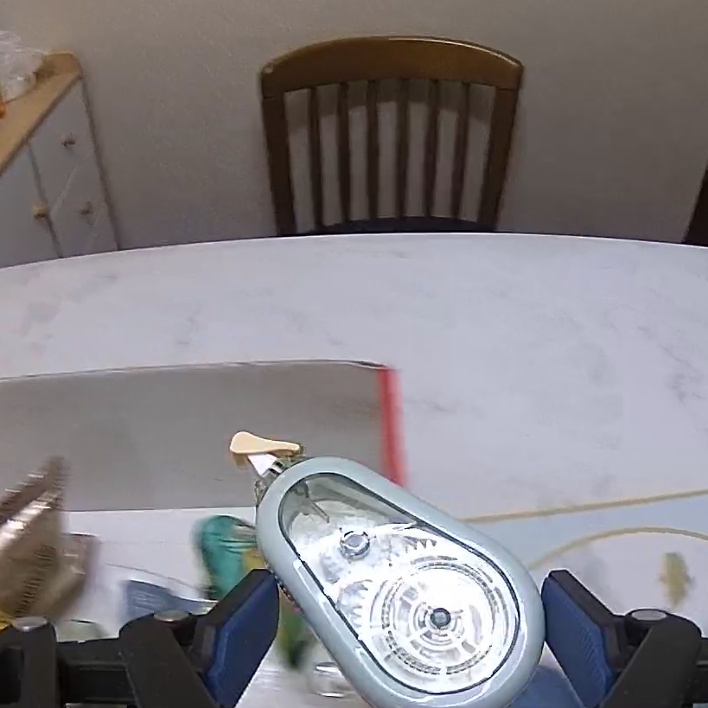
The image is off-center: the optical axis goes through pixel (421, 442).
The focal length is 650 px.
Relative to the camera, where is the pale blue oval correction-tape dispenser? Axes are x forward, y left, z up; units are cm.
15.2, 0.2, -3.8
